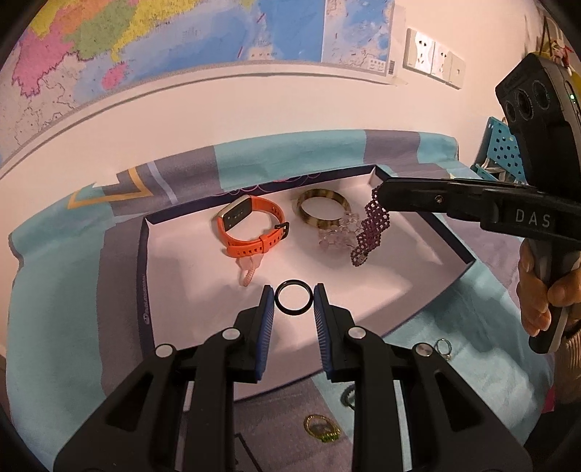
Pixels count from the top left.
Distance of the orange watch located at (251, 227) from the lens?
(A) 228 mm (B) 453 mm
A
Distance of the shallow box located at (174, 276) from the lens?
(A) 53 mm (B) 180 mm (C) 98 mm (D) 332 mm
B
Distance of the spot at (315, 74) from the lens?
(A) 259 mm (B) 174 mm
A
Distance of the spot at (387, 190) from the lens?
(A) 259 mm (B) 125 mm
B
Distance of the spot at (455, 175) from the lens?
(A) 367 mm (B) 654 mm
A
